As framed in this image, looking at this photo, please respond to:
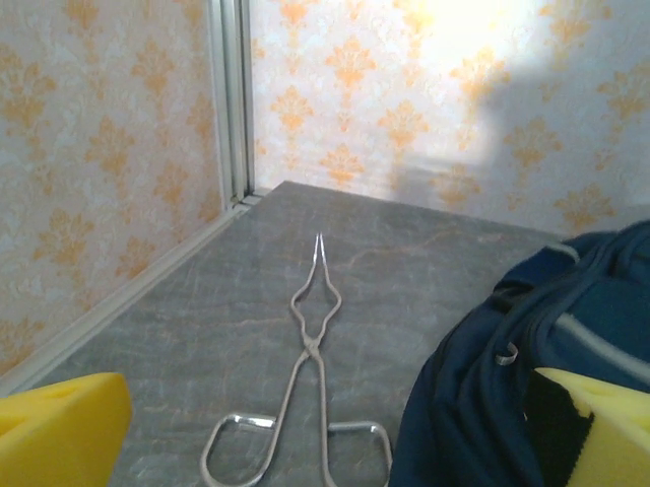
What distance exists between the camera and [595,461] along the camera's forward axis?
0.228 feet

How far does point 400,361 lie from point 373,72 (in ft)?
1.084

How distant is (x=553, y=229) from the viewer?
0.466 meters

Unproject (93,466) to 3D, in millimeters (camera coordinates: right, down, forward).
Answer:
(-47, 46, 82)

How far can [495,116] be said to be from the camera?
0.434m

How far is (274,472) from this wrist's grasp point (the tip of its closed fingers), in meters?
0.151

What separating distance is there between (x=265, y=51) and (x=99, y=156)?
246mm

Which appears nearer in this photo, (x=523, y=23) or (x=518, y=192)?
(x=523, y=23)

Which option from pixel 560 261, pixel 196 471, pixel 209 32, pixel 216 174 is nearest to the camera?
pixel 196 471

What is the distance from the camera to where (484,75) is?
1.376 ft

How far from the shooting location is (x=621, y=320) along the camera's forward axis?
0.199m

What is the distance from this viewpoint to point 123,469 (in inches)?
8.32

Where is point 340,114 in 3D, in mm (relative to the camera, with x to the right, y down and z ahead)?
(26, -161, 493)

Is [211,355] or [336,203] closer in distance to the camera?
[211,355]

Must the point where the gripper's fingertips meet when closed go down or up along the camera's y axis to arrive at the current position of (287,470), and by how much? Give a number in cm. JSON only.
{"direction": "down", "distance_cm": 8.8}

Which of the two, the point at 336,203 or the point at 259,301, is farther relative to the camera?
the point at 336,203

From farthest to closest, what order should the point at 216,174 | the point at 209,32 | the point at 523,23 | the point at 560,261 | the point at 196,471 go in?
the point at 216,174 → the point at 209,32 → the point at 523,23 → the point at 560,261 → the point at 196,471

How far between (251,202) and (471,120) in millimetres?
290

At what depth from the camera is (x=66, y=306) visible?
35.4cm

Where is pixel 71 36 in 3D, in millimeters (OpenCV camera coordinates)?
(-193, -162, 307)

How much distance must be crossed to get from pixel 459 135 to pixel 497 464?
0.386 m

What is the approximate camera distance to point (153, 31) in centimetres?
38.2

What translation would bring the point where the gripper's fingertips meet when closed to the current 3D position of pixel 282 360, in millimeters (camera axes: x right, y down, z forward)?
(-27, 47, 188)

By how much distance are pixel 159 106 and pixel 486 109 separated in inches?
13.76

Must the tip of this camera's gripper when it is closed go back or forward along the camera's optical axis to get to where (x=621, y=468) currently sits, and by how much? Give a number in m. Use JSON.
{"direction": "back", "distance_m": 0.030}

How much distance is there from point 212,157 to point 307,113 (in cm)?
13.6

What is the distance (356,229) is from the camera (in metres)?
0.450
